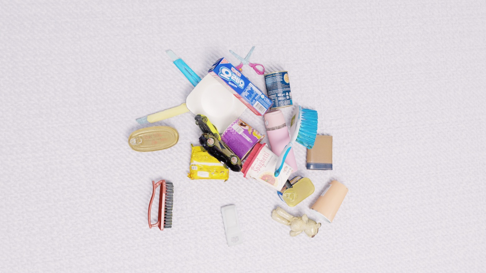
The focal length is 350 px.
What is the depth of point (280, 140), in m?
1.054
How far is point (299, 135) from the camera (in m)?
0.986
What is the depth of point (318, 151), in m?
1.113
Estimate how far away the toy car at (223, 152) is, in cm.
102.3
